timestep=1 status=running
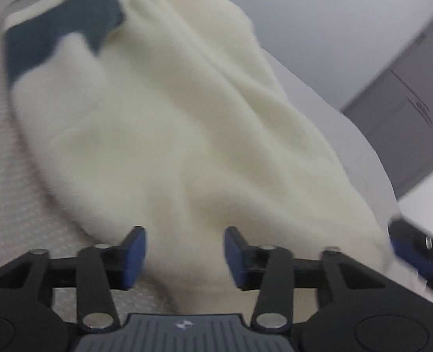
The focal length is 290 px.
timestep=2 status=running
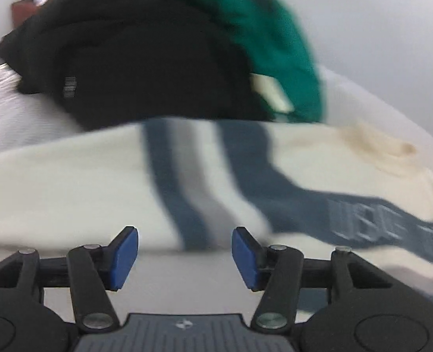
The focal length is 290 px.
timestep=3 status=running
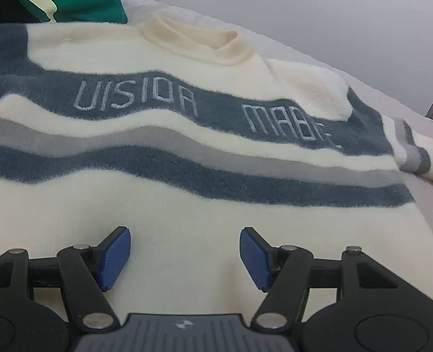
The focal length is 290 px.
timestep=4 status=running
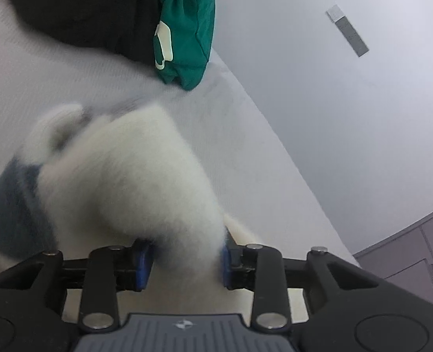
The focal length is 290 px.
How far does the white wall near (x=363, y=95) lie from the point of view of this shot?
Around 1.66 m.
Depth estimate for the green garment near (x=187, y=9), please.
Around 0.50 m.
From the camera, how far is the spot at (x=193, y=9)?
Around 0.50 m.
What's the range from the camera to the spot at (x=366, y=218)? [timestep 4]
Around 1.94 m.
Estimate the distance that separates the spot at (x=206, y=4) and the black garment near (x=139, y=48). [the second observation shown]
Around 0.12 m.
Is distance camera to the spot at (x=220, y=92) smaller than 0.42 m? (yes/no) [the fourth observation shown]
No.
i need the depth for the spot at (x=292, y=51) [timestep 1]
Around 1.74 m.
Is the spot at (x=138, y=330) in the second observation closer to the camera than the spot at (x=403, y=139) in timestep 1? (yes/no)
Yes.
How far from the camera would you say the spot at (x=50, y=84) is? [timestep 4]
Around 0.35 m.
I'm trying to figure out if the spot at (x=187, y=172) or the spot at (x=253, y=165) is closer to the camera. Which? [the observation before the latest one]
The spot at (x=187, y=172).
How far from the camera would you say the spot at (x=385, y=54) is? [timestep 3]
Around 1.41 m.
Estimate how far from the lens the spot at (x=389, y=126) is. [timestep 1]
Around 1.54 m.
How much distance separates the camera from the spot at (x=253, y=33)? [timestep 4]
Around 1.75 m.
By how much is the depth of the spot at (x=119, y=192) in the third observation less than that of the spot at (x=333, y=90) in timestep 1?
1.70 m.
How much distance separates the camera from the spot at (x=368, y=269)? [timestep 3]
Around 0.09 m.
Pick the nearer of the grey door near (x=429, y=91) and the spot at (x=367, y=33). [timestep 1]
The grey door near (x=429, y=91).
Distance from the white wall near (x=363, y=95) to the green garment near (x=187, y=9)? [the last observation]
Around 1.54 m.
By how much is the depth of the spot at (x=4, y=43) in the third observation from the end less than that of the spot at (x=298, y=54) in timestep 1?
1.37 m.
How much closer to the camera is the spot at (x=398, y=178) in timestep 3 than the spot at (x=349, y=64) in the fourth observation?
1.30 m.
